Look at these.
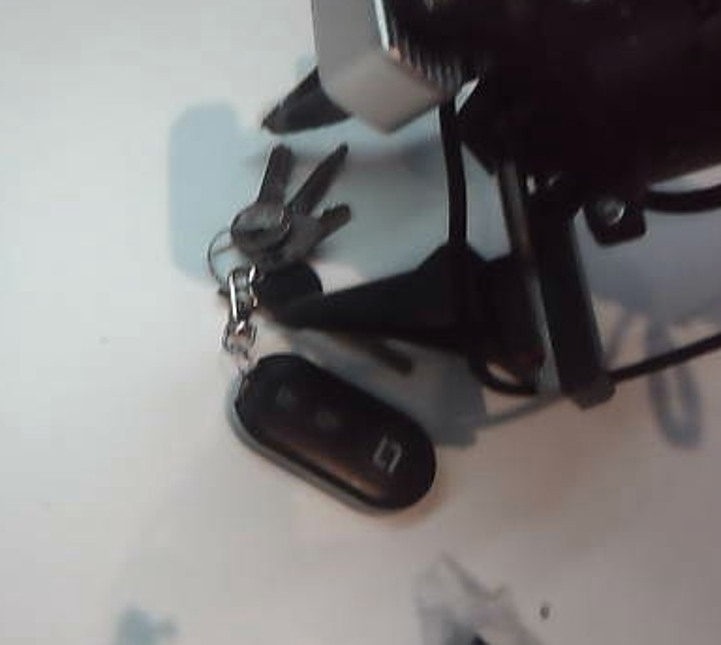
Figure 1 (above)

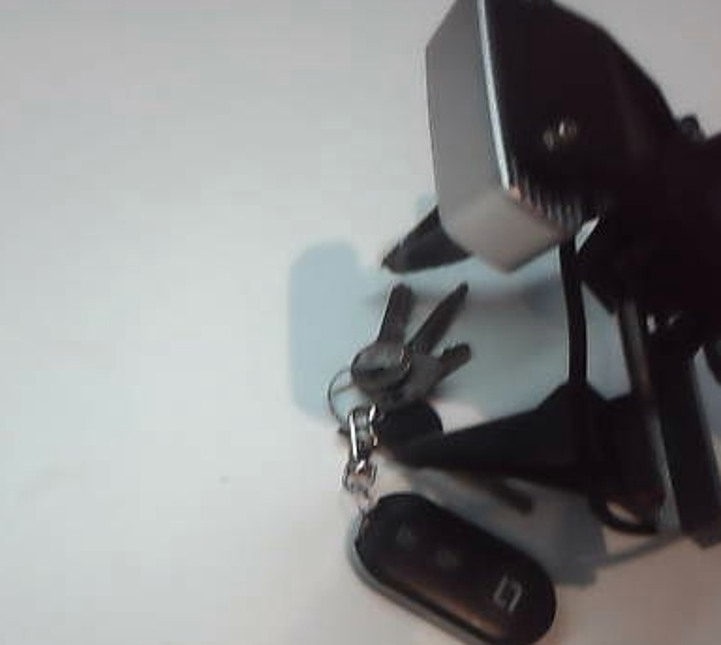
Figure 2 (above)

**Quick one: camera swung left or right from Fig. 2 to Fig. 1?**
right

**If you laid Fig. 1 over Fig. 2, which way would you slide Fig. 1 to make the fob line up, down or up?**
down

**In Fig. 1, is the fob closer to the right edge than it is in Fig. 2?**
no

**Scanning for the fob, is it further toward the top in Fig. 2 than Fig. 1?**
no

